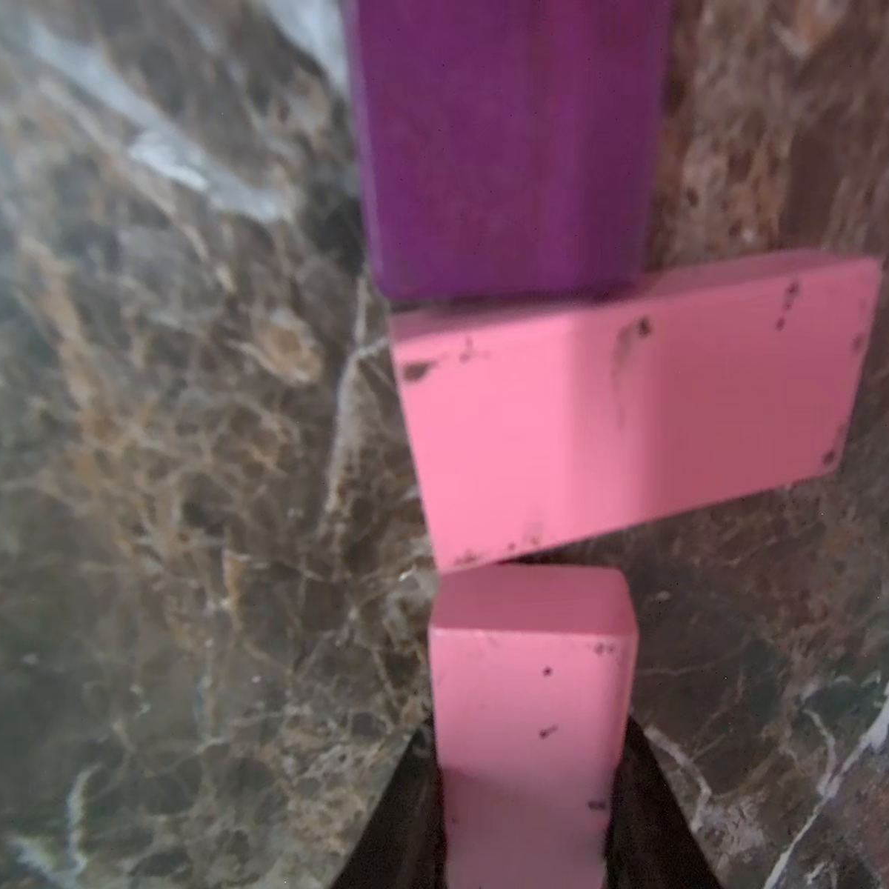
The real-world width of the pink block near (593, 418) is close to 3.0 centimeters.
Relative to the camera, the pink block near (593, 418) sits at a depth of 6.0 centimeters.
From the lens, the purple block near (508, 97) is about 4.5 centimeters away.
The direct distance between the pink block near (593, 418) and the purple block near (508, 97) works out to 3.2 centimeters.
